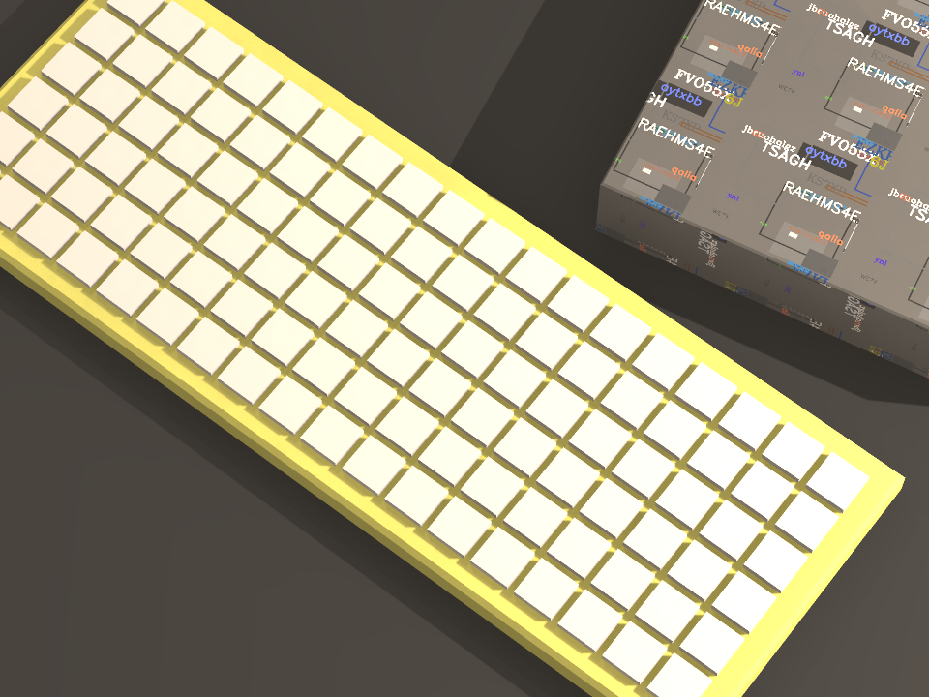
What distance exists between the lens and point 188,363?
109.0 centimetres

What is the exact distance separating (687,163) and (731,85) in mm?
37

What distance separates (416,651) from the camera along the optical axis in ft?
3.475

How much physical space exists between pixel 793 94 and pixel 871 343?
0.096m

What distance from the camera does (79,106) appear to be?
113.5 centimetres

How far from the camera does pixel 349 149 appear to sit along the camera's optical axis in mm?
1128

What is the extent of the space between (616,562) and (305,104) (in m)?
0.215

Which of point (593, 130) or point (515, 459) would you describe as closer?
point (515, 459)

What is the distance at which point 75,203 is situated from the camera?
1.114 metres

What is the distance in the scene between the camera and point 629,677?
40.92 inches

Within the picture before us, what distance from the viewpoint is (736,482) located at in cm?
107.2

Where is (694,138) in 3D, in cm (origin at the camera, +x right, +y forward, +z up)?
(8.4, 110.4, 7.6)

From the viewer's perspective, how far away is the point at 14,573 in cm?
107.1

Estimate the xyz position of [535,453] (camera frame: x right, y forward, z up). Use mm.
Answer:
(25, 1073, -37)

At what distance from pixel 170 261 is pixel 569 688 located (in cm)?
21.3

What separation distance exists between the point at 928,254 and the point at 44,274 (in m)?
0.319

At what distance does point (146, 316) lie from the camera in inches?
43.11

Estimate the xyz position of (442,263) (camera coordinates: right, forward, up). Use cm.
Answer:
(-0.8, 110.7, 3.1)

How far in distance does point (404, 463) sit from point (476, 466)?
2.5 centimetres
